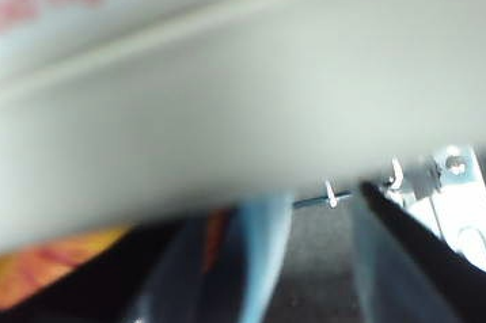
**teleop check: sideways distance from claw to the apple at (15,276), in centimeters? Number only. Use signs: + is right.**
-5.6

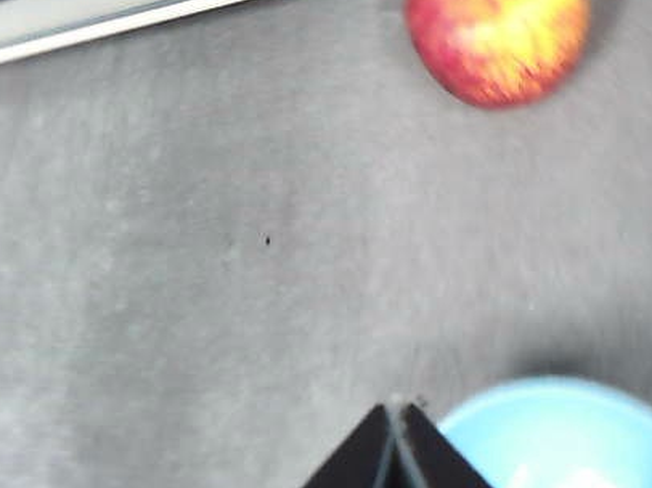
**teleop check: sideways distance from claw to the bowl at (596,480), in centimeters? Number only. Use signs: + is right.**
+7.6

